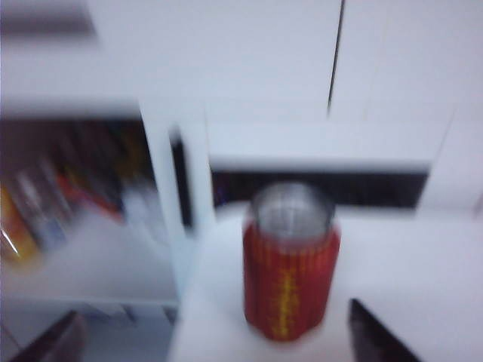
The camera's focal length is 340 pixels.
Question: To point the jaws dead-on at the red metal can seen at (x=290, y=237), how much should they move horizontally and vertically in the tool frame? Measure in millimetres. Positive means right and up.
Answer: (34, -57)

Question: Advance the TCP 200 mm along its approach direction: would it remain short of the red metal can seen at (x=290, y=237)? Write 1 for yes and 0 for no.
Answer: 0

